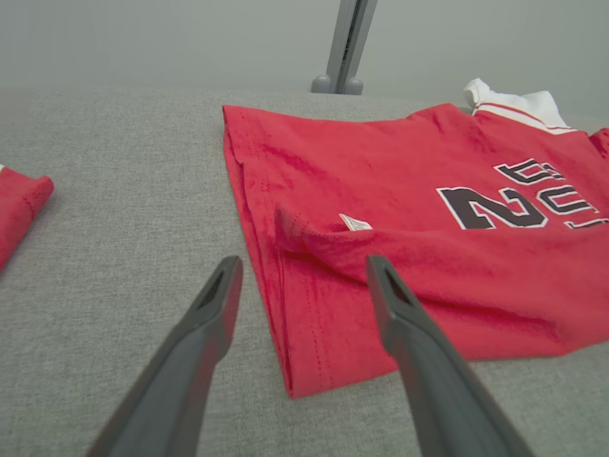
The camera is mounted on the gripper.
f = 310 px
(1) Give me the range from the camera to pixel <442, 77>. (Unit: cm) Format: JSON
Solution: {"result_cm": 67}
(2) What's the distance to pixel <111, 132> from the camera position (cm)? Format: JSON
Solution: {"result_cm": 23}
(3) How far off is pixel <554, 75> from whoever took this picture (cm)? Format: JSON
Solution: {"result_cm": 72}
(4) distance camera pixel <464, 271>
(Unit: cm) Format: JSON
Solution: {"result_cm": 17}
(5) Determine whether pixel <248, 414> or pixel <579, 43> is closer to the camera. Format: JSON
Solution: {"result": "pixel <248, 414>"}
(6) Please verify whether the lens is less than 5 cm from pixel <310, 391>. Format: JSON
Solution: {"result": false}
